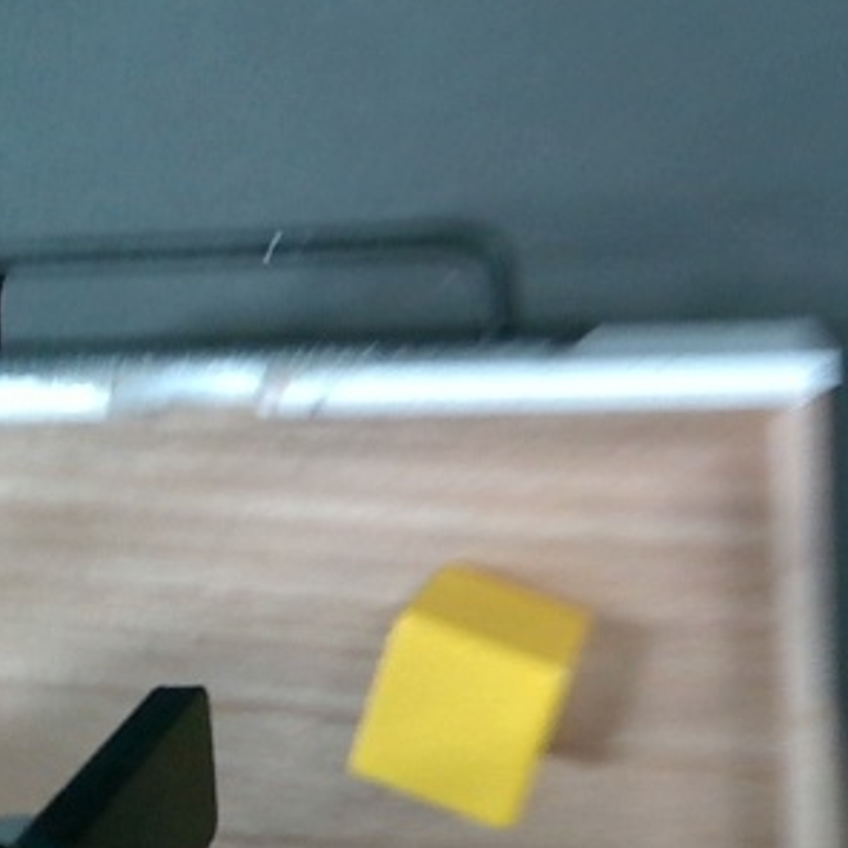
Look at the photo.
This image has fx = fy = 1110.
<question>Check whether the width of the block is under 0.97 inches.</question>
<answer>No</answer>
